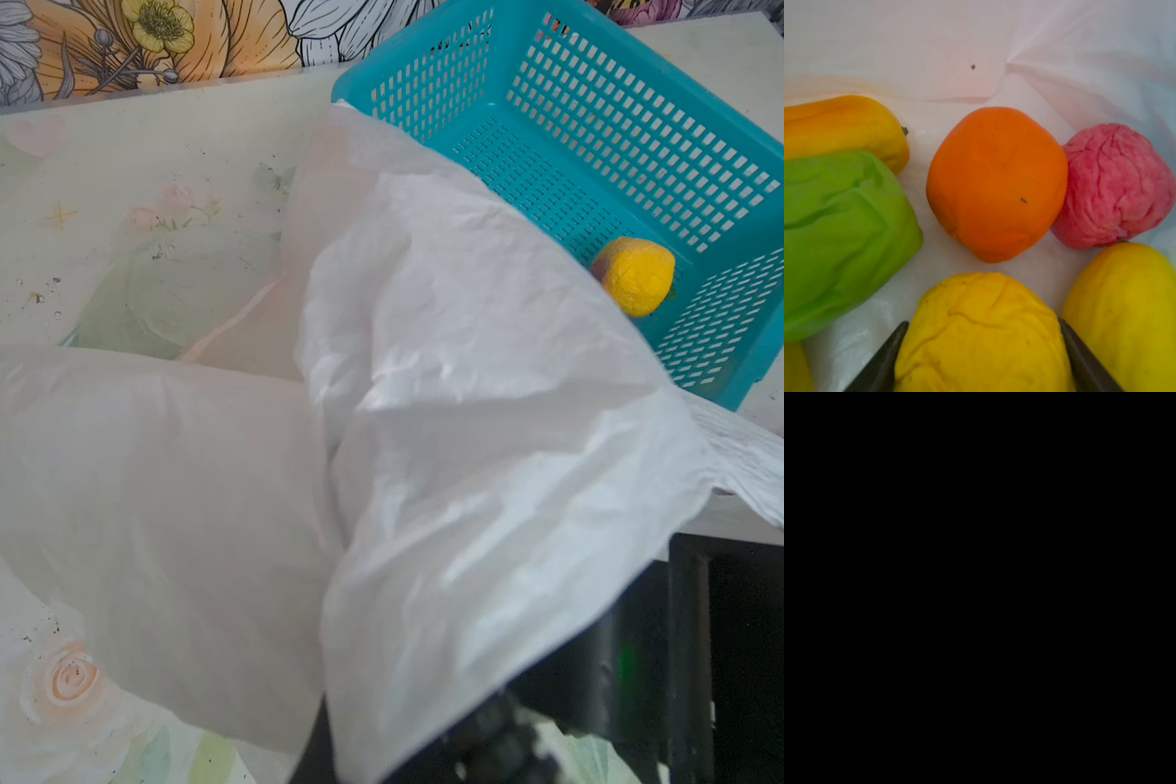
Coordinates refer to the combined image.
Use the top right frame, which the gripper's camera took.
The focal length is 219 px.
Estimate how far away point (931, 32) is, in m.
0.23
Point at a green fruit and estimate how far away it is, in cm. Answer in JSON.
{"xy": [804, 237], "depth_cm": 7.6}
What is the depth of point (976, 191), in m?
0.10
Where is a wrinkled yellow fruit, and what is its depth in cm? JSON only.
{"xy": [981, 339], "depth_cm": 6.5}
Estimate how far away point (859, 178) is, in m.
0.09
